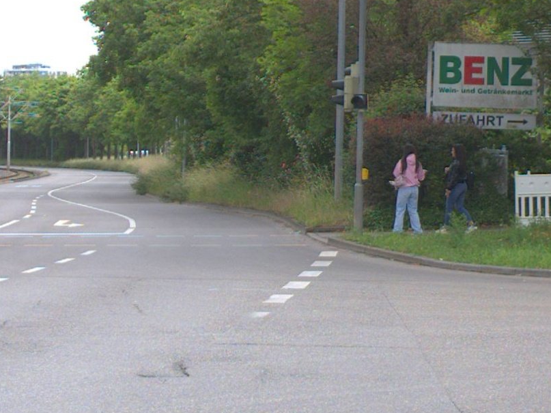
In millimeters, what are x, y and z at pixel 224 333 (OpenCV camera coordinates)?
(-419, 1043, 19378)

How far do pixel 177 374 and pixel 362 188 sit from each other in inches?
1260

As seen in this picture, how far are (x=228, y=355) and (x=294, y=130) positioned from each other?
42.9m

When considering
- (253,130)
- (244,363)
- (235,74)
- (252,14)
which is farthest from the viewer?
(253,130)

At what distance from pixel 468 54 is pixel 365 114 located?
11.0 ft

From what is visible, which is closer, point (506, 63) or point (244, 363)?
point (244, 363)

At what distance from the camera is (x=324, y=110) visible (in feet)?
175

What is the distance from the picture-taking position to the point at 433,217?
41.0 metres

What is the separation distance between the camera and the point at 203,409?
13852 mm

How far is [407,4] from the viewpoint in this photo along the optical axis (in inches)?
1968

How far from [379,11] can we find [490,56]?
4.26 meters

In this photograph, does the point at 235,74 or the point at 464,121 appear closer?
the point at 464,121

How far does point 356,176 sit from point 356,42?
305 centimetres

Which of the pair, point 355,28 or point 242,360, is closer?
point 242,360

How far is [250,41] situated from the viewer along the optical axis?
196 ft

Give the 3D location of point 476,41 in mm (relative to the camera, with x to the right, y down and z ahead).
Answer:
(3899, -3171, 45296)

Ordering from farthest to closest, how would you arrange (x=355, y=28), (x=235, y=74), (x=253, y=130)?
(x=253, y=130), (x=235, y=74), (x=355, y=28)

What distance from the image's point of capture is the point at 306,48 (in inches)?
1972

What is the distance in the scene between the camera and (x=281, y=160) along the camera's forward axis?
67918mm

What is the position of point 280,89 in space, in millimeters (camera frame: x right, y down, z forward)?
(120, -2791, 56108)

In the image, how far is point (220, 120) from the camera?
78812 mm

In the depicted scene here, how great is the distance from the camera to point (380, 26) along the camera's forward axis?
48940 mm

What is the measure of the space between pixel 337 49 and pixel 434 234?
15.4 m
